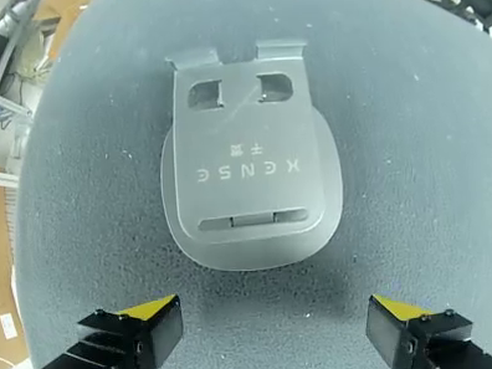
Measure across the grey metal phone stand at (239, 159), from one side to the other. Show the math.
Real span: about 8.6 cm
Opposite edges: (161, 174), (335, 142)
Span in pixels = sqrt((335 - 161)^2 + (174 - 142)^2) = 177 px
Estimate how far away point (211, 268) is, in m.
0.119
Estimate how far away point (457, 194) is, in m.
0.125
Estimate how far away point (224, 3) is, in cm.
12.4
